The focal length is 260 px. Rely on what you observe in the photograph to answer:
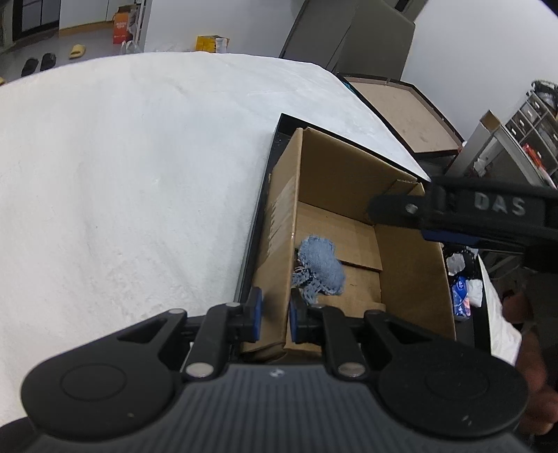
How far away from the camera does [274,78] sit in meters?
0.522

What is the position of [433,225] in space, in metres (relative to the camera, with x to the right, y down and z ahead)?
(0.080, -0.003, 0.113)

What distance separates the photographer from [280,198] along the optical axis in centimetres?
20.7

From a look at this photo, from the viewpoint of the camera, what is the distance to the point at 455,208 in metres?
0.102

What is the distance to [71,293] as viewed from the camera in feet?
0.560

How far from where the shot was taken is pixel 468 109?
69.1 cm

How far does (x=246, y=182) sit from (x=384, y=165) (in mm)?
165

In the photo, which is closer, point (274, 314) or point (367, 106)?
point (274, 314)

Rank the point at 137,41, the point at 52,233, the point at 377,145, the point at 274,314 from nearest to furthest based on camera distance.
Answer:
the point at 274,314 < the point at 52,233 < the point at 377,145 < the point at 137,41

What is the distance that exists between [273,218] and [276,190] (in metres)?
0.036

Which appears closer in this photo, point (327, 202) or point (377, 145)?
point (327, 202)

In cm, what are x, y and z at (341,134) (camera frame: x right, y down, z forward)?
(13.1, -18.8, 46.8)

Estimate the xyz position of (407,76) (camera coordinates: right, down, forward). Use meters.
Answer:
(0.571, -0.666, 0.856)

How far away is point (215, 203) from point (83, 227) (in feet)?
0.484

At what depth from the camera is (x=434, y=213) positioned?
0.359ft

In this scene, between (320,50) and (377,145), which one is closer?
(377,145)

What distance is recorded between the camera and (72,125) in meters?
0.268

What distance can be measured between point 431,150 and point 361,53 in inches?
16.32

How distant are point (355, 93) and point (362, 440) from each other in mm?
752

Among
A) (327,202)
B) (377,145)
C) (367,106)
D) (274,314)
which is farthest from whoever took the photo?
(367,106)

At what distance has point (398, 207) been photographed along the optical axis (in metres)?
0.137

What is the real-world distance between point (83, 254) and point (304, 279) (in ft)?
0.699

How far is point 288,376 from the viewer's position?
5.7 centimetres
